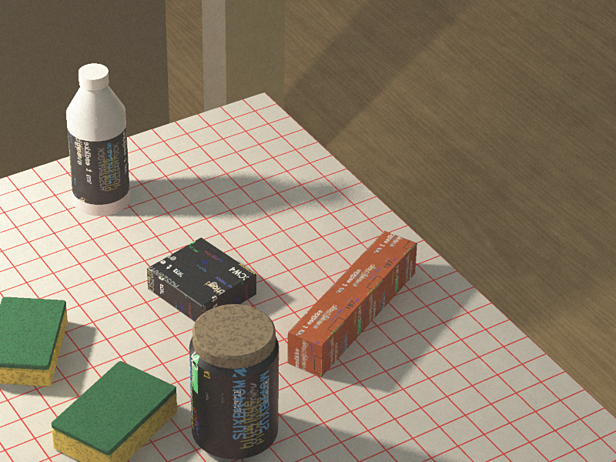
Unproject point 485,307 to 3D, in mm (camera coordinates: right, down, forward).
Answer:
(176, 76, 1823)

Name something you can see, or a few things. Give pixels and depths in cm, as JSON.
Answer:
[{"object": "bottle", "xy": [98, 145], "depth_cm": 187.5}]

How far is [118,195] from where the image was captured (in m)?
1.924

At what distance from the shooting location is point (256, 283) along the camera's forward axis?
72.68 inches

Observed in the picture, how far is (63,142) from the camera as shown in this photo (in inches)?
92.35

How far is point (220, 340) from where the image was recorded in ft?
5.206

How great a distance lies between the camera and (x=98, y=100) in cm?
185.7

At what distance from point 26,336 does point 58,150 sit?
2.128 ft

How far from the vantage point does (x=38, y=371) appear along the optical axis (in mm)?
1708

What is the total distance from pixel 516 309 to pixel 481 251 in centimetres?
17.4

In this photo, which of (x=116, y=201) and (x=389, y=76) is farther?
(x=389, y=76)

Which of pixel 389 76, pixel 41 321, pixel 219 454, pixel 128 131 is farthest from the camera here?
pixel 389 76

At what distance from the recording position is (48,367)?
170.6 cm

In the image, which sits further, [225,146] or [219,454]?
[225,146]

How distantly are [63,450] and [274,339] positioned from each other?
0.222 metres

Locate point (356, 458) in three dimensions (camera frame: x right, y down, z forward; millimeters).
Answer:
(43, 205, 1653)

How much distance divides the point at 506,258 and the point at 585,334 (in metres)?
0.244

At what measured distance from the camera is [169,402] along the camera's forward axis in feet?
5.491
